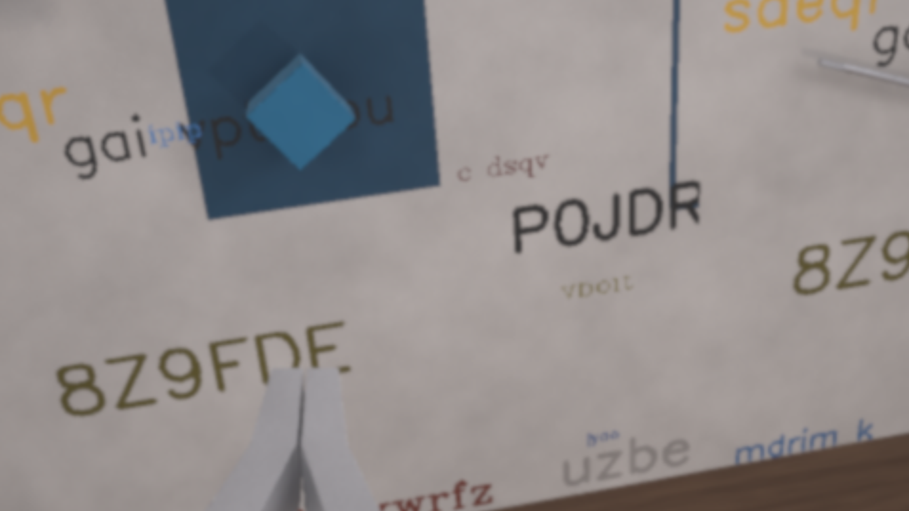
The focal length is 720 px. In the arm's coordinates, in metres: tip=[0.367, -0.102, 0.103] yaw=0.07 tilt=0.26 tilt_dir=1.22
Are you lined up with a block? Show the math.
Block: at (300, 113)
Going straight down, the gripper lands at: (291, 179)
Error right in the image ≈ 0.003 m
Error up in the image ≈ 0.033 m
Image right, in the arm's axes = (cos(yaw), sin(yaw)) = (cos(0.07), sin(0.07)) = (0.998, 0.070)
Image up, in the arm's axes = (-sin(yaw), cos(yaw)) = (-0.070, 0.998)
Move = error right × image right + error up × image up = 0.003 × (0.998, 0.070) + 0.033 × (-0.070, 0.998) = (0.001, 0.033) m
Goal = tip + move = (0.367, -0.102) + (0.001, 0.033) = (0.368, -0.069) m
Distance to move = √(0.001² + 0.033²) = 0.033 m
Lined up (within 0.02 m)? 0.033 ≥ 0.02, so no
